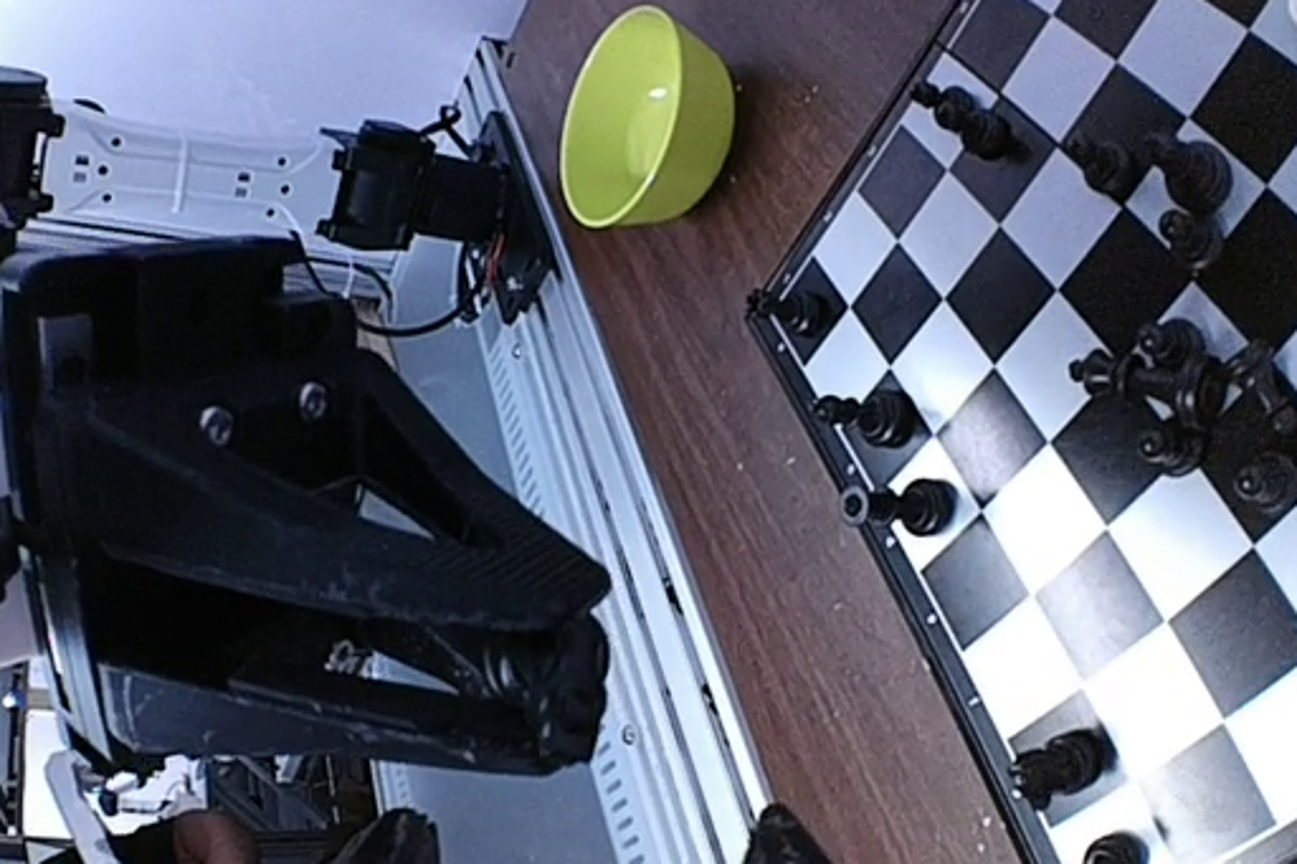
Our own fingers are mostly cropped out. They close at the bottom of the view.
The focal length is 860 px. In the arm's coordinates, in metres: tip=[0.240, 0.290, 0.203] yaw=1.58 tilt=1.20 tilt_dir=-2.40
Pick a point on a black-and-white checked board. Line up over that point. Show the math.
Black-and-white checked board: at (1103, 594)
Where the gripper would land: (1177, 705)
Offset right in the image ~ -0.020 m
Offset up in the image ~ 0.033 m
Image right, in the arm's axes = (cos(yaw), sin(yaw)) = (cos(1.58), sin(1.58)) = (-0.009, 1.000)
Image up, in the arm's axes = (-sin(yaw), cos(yaw)) = (-1.000, -0.009)
Move = offset right * image right + offset up * image up = -0.020 * (-0.009, 1.000) + 0.033 * (-1.000, -0.009) = (-0.033, -0.020) m
New position = tip + move = (0.240, 0.290) + (-0.033, -0.020) = (0.207, 0.270) m
Distance to move = sqrt((-0.033)**2 + (-0.020)**2) = 0.039 m
Lined up before moving (within 0.02 m)? 0.039 >= 0.02, so no
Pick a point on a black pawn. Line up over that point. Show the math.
Black pawn: at (923, 508)
Where the gripper would land: (1177, 705)
Offset right in the image ~ -0.074 m
Offset up in the image ~ 0.069 m
Image right, in the arm's axes = (cos(yaw), sin(yaw)) = (cos(1.58), sin(1.58)) = (-0.009, 1.000)
Image up, in the arm's axes = (-sin(yaw), cos(yaw)) = (-1.000, -0.009)
Move = offset right * image right + offset up * image up = -0.074 * (-0.009, 1.000) + 0.069 * (-1.000, -0.009) = (-0.068, -0.075) m
New position = tip + move = (0.240, 0.290) + (-0.068, -0.075) = (0.172, 0.215) m
Distance to move = sqrt((-0.068)**2 + (-0.075)**2) = 0.101 m
Lined up before moving (within 0.02 m)? 0.101 >= 0.02, so no
